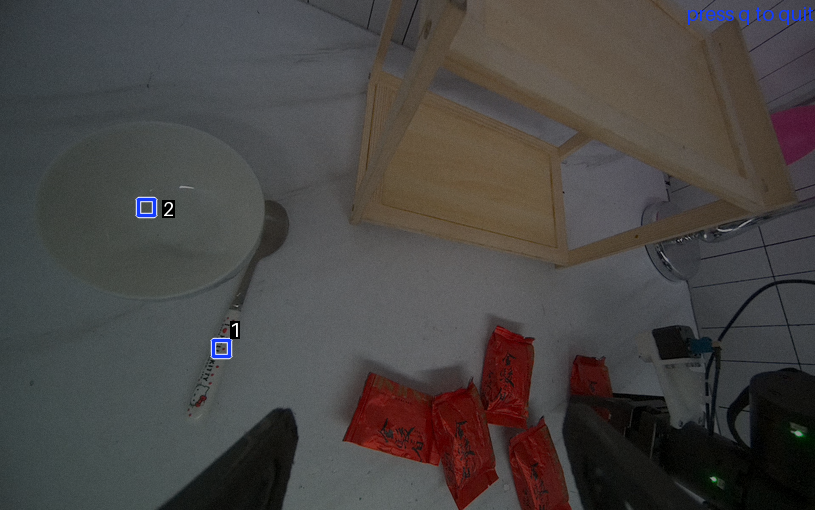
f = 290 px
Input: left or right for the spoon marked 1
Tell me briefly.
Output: Measured against the claw, the spoon marked 1 lies left.
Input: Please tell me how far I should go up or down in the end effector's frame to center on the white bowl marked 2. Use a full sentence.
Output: For the arm to point straight at the white bowl marked 2, its up/down shift in the gripper's own frame is 17 mm up.
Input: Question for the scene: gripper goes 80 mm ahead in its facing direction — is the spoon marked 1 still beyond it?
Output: Yes
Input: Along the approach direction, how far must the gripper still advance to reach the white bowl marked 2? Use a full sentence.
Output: The axial distance from the jaws to the white bowl marked 2 is 160 mm.
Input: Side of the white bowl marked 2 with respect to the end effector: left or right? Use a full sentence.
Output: In this image, the white bowl marked 2 sits on the gripper's left.
